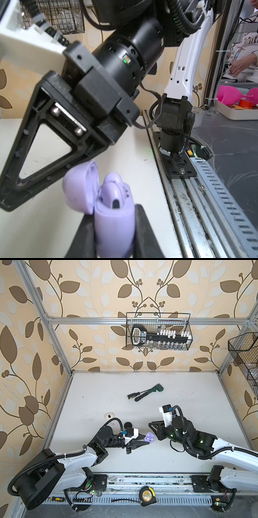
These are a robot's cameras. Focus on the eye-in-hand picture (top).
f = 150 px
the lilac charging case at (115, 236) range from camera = 6.7 centimeters
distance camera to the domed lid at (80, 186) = 7.3 centimeters
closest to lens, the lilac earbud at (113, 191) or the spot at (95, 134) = The lilac earbud at (113, 191)
